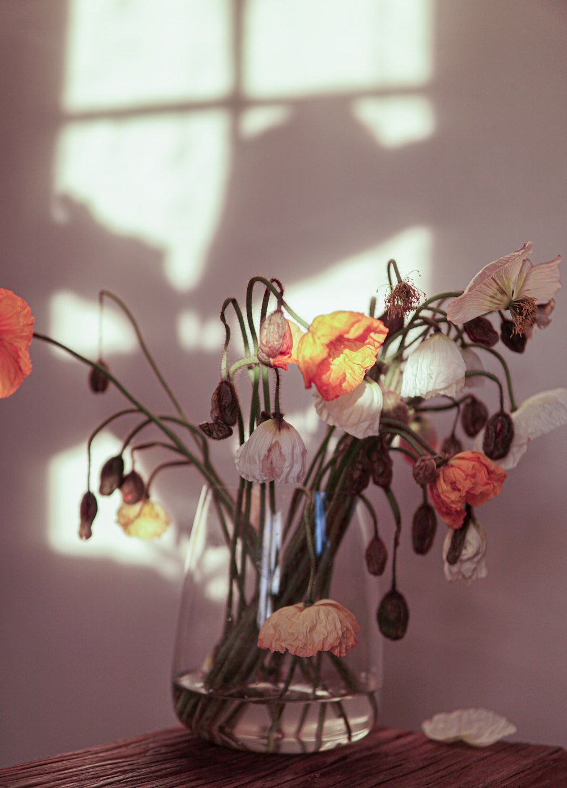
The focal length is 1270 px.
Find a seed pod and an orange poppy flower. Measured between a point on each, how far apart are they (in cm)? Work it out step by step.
Seed pod: pixel (498, 435), depth ≈ 94.3 cm
Orange poppy flower: pixel (339, 352), depth ≈ 84.9 cm
Difference across the image ≈ 13.5 cm
Depth difference = 94.3 − 84.9 = 9.4 cm
Total distance = √(difference across the image² + depth difference²) = √(13.5² + 9.4²) = 16.5 cm
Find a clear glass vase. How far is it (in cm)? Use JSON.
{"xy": [260, 584], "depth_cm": 96.5}
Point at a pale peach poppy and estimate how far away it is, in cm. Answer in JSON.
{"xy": [310, 630], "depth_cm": 86.8}
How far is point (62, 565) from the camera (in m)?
1.306
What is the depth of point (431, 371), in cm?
89.6
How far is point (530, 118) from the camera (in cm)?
111.0
